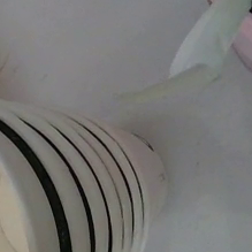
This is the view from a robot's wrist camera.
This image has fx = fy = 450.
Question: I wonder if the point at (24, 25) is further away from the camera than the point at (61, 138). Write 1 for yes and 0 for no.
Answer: 1

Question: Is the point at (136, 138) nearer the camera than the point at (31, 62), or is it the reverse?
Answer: The point at (136, 138).

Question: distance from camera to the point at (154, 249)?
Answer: Approx. 29.6 cm.

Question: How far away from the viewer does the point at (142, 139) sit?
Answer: Approx. 27.9 cm.

